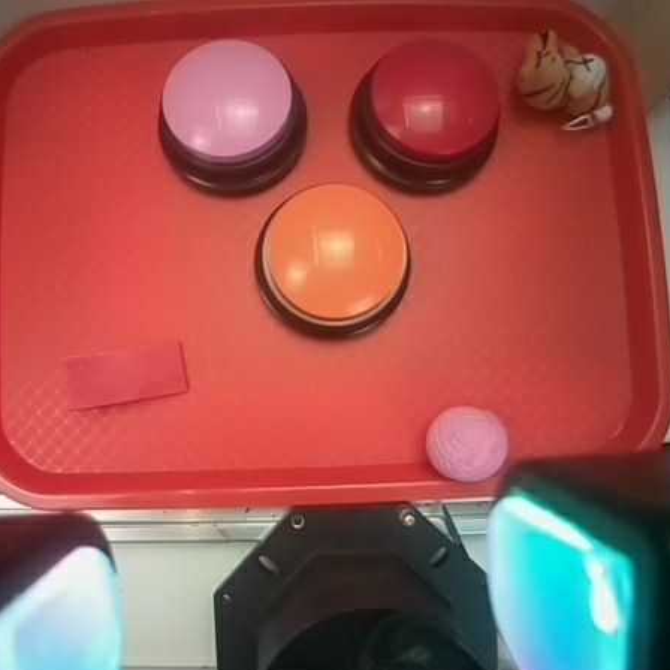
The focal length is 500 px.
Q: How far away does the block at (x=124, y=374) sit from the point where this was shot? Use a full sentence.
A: In camera coordinates, the block at (x=124, y=374) has a depth of 29.2 cm.
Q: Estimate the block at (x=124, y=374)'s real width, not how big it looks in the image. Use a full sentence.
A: The physical width of the block at (x=124, y=374) comes out to 3.2 cm.
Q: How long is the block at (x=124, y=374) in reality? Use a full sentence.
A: Tip to tip, the block at (x=124, y=374) measures about 7.2 cm.
